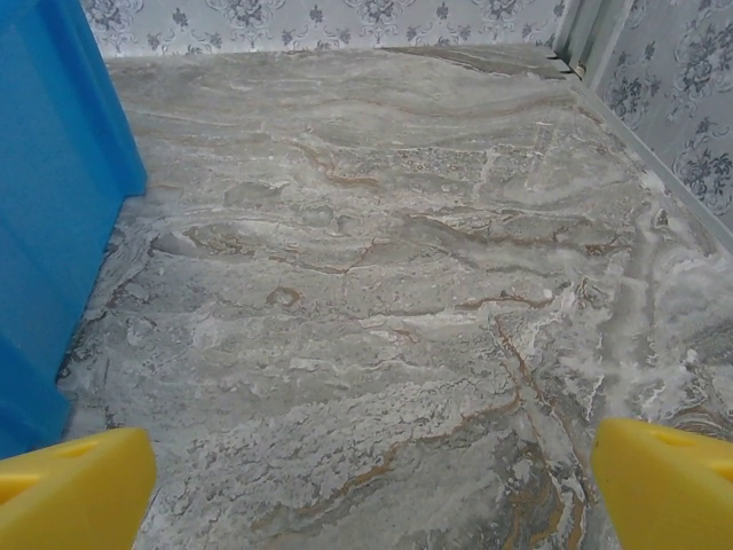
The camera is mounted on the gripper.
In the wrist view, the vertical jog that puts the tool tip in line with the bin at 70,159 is 3.5 cm up.
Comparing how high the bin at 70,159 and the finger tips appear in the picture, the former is higher.
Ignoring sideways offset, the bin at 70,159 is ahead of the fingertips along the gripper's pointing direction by 12.7 cm.
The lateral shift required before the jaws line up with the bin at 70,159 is 13.0 cm left.
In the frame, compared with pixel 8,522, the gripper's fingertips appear higher.
